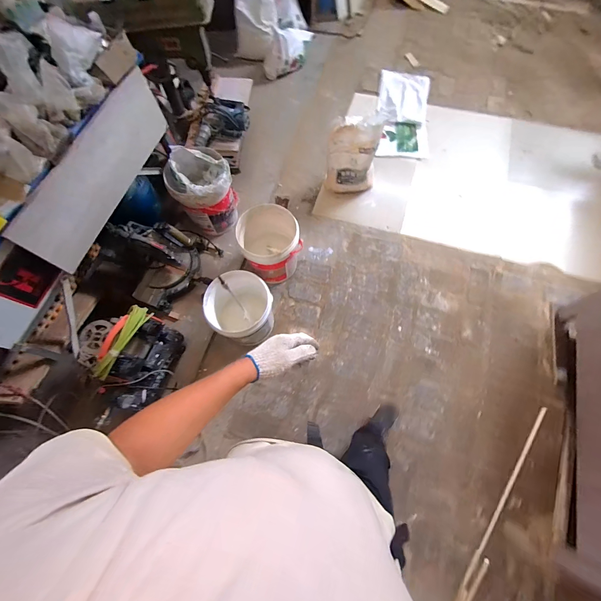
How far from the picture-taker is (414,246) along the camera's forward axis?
6.038 feet

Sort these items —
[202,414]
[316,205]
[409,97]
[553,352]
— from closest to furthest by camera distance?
[202,414] < [553,352] < [316,205] < [409,97]

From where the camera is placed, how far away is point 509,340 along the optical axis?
160.6 cm

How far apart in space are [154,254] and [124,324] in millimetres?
698

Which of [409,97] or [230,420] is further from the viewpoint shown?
[409,97]

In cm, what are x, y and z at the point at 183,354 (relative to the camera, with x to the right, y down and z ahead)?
(-64.7, 30.2, 159.6)

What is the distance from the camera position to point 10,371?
4.003 ft

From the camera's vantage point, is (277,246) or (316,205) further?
(316,205)

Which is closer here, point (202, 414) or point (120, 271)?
point (202, 414)

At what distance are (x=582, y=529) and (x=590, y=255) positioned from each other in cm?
178.9

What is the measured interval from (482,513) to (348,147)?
195.0cm

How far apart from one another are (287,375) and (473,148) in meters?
2.218

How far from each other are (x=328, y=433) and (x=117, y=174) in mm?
1507

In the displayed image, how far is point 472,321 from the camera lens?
1638 mm

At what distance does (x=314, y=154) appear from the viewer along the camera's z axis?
7.269 ft

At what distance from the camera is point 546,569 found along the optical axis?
121.9 cm

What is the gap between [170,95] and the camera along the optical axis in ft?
5.865

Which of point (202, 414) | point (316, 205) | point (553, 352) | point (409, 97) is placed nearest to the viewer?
point (202, 414)

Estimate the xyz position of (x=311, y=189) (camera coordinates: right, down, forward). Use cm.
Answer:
(7.8, -81.6, 210.5)

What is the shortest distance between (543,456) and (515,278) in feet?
3.098

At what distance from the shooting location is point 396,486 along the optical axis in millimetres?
1381

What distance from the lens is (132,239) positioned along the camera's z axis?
1349 mm

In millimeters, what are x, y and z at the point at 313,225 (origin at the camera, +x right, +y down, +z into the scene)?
(87, -501, 1920)
